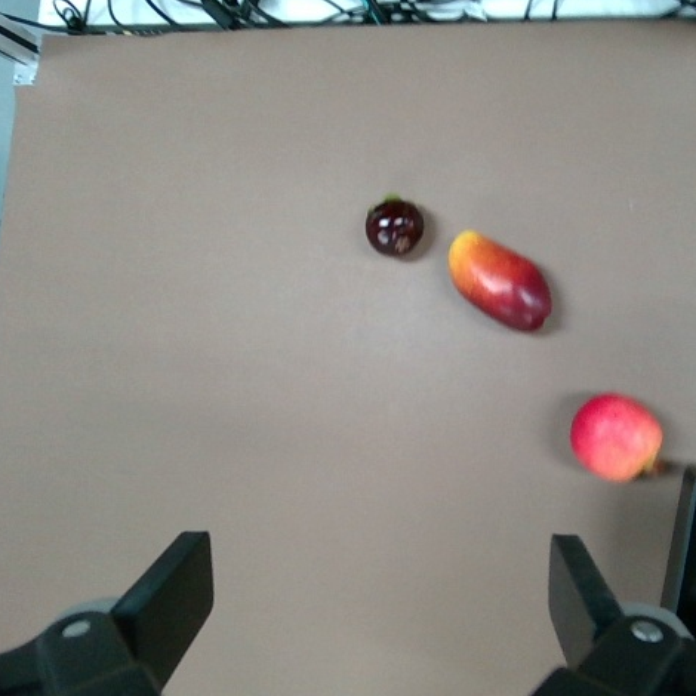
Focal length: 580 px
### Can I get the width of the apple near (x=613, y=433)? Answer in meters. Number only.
0.077

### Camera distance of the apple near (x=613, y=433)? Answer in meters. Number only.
0.491

